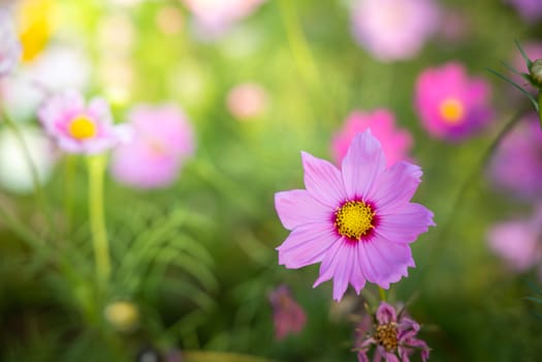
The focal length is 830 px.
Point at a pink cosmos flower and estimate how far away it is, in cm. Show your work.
Position in the image: (353, 218)
Edge pixels: (287, 266), (417, 167)
Span in pixels = sqrt((417 - 287)^2 + (266 - 167)^2) = 163 px
True span ≈ 6.9 cm
Distance = focal length * true span / span in pixels = 830 * 6.9 / 163 = 35.1 cm
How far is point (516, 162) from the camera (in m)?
0.65
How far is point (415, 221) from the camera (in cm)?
33.3
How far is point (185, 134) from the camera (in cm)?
65.8
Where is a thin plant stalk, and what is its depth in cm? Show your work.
Position in the image: (98, 218)
Edge pixels: (94, 155), (102, 287)
Span in pixels = sqrt((102 - 94)^2 + (287 - 155)^2) = 132 px
True span ≈ 8.1 cm
Distance = focal length * true span / span in pixels = 830 * 8.1 / 132 = 50.9 cm
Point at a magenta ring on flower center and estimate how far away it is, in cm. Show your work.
Position in the image: (355, 219)
Edge pixels: (333, 221), (377, 217)
Span in pixels = sqrt((377 - 333)^2 + (221 - 217)^2) = 44 px
True span ≈ 1.9 cm
Distance = focal length * true span / span in pixels = 830 * 1.9 / 44 = 35.8 cm
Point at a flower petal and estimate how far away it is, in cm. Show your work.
Position in the image: (362, 166)
Edge pixels: (355, 198), (370, 130)
Span in pixels = sqrt((370 - 355)^2 + (198 - 130)^2) = 70 px
True span ≈ 2.9 cm
Distance = focal length * true span / span in pixels = 830 * 2.9 / 70 = 34.4 cm
